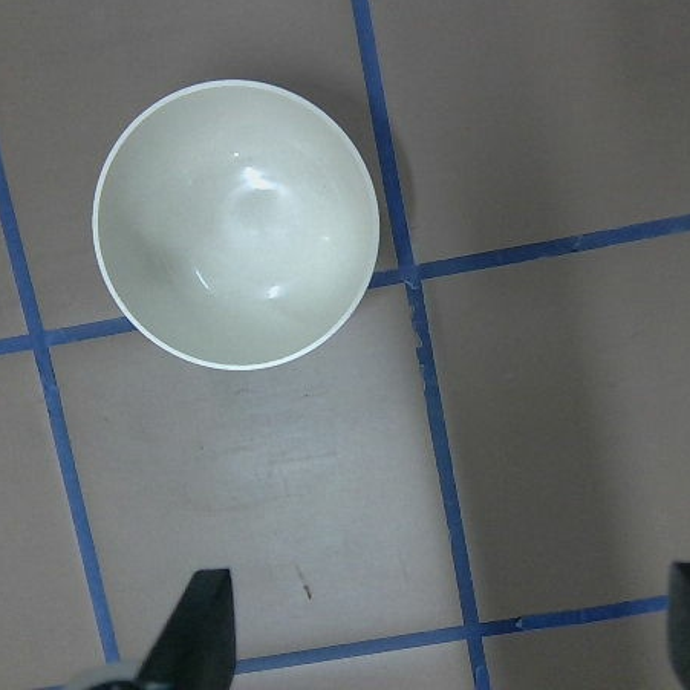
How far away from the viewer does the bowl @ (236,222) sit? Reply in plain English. From the look of it, the bowl @ (236,222) is 43.8 centimeters from the camera.
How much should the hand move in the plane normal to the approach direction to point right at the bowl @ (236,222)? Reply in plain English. The sideways and vertical offset from the gripper's axis to the bowl @ (236,222) is 11.0 centimeters to the left and 8.9 centimeters up.
